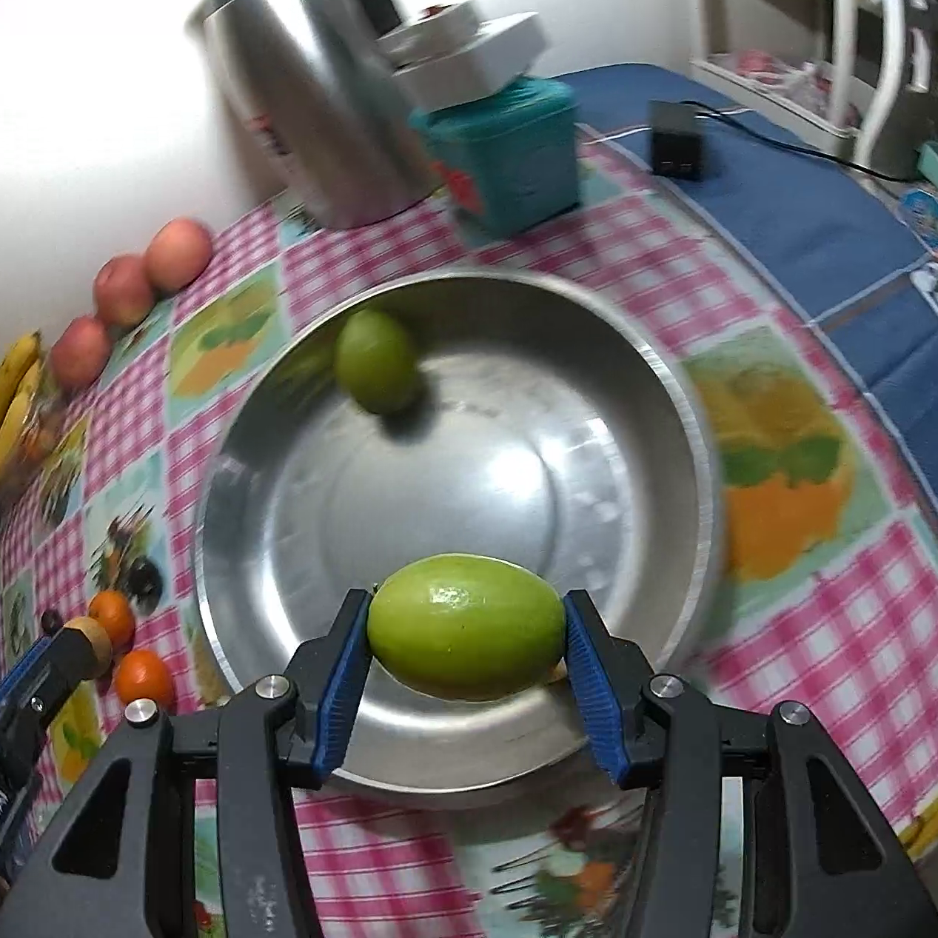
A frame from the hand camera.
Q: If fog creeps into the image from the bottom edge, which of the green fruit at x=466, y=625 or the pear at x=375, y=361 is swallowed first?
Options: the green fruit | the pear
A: the green fruit
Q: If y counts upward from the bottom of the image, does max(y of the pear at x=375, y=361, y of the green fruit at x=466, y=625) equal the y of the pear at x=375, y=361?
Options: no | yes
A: yes
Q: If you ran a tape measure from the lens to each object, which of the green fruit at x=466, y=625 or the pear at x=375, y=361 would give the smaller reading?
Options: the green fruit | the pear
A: the green fruit
